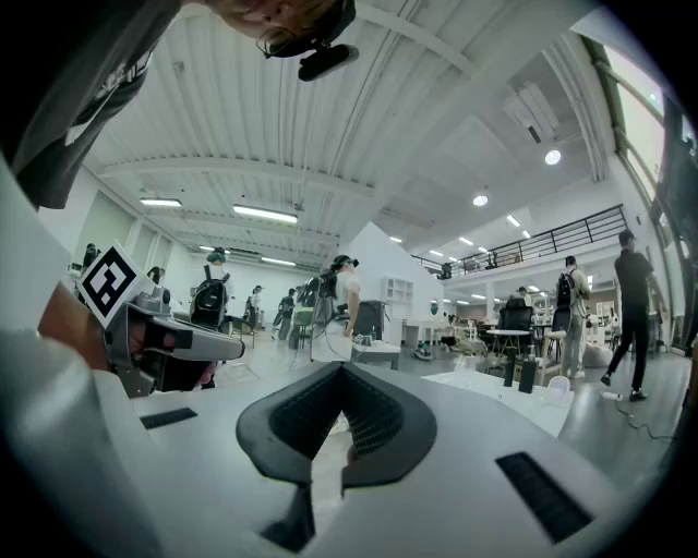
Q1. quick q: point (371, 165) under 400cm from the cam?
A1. yep

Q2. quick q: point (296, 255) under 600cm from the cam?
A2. yep

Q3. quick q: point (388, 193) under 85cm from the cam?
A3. nope

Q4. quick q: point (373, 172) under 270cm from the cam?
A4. yep

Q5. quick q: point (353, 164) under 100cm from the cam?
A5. nope

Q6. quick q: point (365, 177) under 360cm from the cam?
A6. yep

